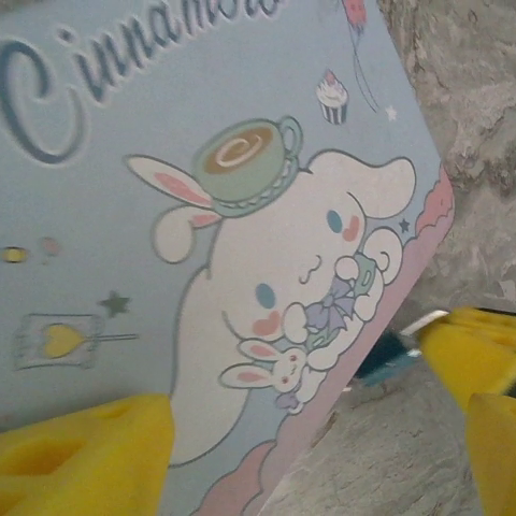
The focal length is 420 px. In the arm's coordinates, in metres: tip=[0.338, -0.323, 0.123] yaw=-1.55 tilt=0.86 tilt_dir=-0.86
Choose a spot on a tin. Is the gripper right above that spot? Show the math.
Tin: at (125, 269)
Going straight down, the gripper lands at: (247, 392)
Error right in the image ≈ -0.033 m
Error up in the image ≈ 0.033 m
Image right, in the arm's axes = (cos(yaw), sin(yaw)) = (cos(-1.55), sin(-1.55)) = (0.021, -1.000)
Image up, in the arm's axes = (-sin(yaw), cos(yaw)) = (1.000, 0.021)
Move = error right × image right + error up × image up = -0.033 × (0.021, -1.000) + 0.033 × (1.000, 0.021) = (0.032, 0.034) m
Goal = tip + move = (0.338, -0.323) + (0.032, 0.034) = (0.370, -0.289) m
Length of the move = √(0.032² + 0.034²) = 0.047 m
Lined up (within 0.02 m)? 0.047 ≥ 0.02, so no
